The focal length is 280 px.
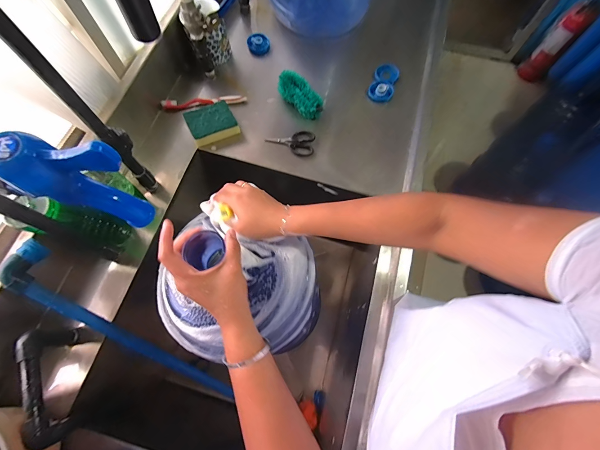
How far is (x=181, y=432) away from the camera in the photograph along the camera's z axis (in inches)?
25.53

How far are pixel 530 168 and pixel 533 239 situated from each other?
3.858 feet

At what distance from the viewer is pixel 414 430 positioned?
0.238 meters

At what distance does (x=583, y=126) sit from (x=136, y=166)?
1.709 meters

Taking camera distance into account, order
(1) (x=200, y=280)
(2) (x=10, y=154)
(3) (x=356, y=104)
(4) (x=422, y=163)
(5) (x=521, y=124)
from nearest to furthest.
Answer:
(2) (x=10, y=154) → (1) (x=200, y=280) → (4) (x=422, y=163) → (3) (x=356, y=104) → (5) (x=521, y=124)

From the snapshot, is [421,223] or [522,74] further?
[522,74]

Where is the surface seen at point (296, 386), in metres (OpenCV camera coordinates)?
(-0.009, 0.440, 0.767)

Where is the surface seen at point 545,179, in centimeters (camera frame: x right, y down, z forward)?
(95.8, -17.6, 110.0)

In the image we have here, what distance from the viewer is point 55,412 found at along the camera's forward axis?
443mm

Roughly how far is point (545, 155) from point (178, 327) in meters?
1.384

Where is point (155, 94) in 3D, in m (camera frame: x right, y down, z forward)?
(-0.322, -0.291, 0.628)

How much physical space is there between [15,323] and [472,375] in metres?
0.651

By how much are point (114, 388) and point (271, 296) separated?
434 millimetres

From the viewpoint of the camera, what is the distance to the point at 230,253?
344 millimetres

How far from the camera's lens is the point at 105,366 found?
587mm

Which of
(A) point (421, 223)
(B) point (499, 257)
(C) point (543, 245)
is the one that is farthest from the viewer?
(A) point (421, 223)

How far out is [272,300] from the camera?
1.339ft

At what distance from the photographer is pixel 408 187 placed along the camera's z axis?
0.589 meters

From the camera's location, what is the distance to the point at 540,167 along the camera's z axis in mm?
1116

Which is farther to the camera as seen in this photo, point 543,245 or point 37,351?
point 37,351

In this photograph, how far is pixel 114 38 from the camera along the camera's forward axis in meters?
0.586

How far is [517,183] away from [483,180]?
125mm

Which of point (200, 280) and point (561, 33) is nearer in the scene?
point (200, 280)
